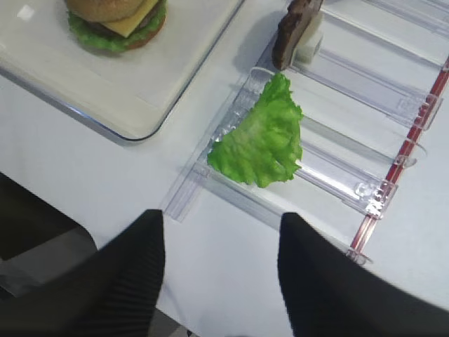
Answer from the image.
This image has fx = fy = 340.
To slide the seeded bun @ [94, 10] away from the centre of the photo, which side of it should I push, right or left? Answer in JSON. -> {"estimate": "right"}
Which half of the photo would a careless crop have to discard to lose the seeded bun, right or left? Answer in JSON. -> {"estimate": "left"}
